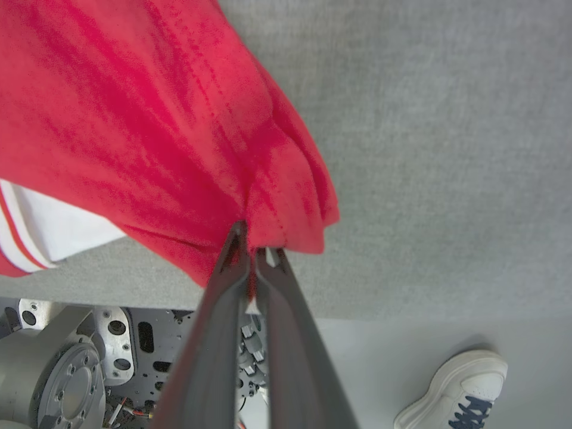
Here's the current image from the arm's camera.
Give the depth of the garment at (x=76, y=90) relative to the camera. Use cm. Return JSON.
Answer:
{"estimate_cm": 10.2}
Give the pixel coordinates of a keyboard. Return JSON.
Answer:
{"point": null}
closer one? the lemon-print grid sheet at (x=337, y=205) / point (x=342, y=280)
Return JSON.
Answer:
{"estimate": null}
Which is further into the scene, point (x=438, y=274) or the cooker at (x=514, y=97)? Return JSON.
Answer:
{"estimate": null}
